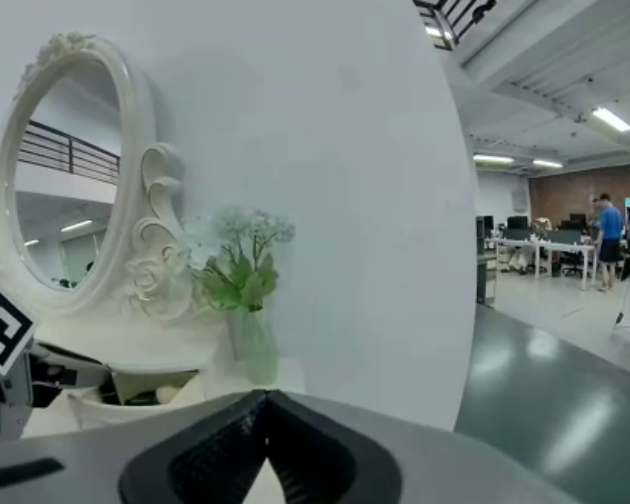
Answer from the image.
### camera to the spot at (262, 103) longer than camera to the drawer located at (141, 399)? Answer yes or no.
Yes

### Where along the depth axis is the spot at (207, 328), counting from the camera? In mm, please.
350 millimetres

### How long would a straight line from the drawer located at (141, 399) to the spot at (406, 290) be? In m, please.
0.505 metres

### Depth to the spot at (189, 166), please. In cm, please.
39.0 centimetres

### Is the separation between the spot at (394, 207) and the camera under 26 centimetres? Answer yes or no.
No

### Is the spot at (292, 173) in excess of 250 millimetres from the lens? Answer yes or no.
Yes

